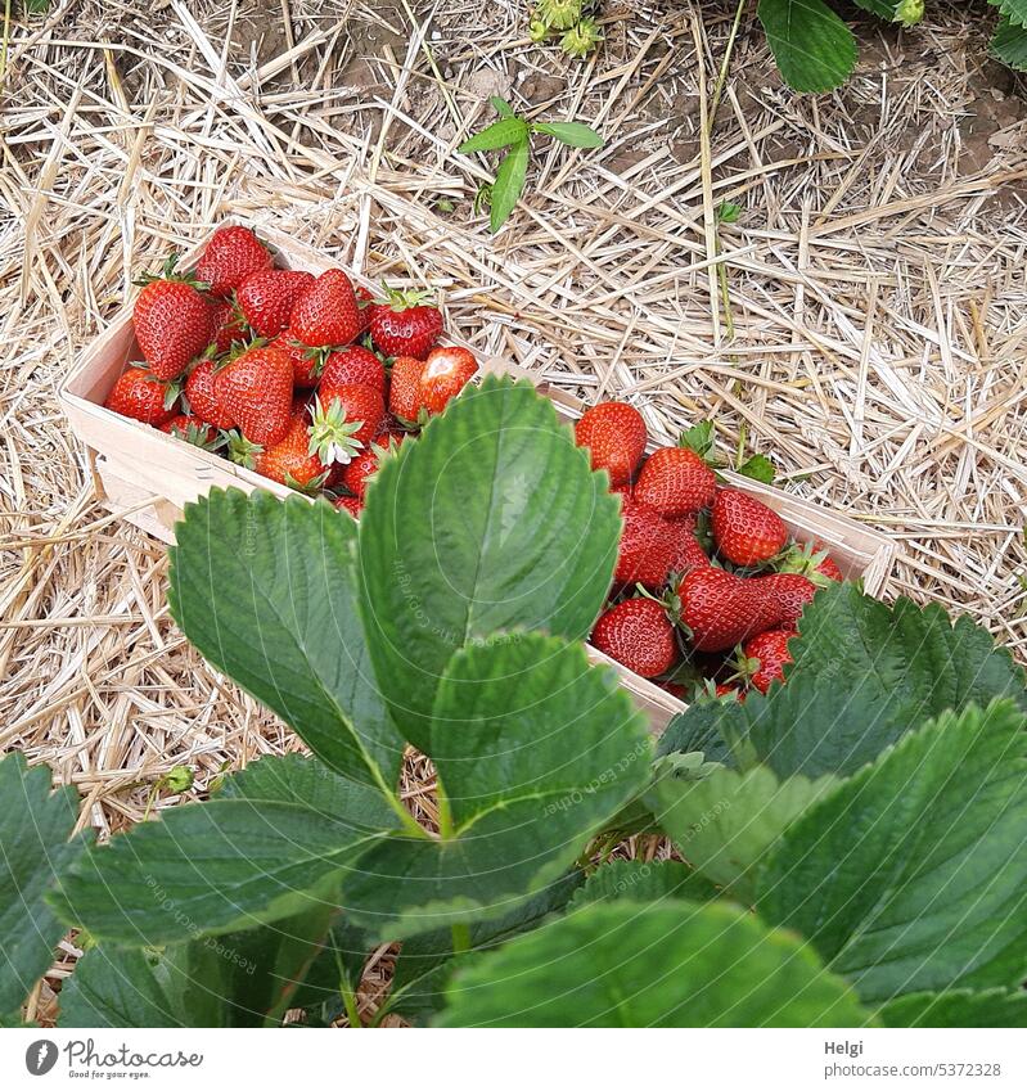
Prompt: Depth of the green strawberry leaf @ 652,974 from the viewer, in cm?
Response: ~30.2 centimeters

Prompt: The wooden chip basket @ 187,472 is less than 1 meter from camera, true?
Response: Yes

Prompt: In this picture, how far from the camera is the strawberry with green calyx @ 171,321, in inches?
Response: ~24.4 inches

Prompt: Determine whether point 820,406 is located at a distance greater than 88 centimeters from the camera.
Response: No

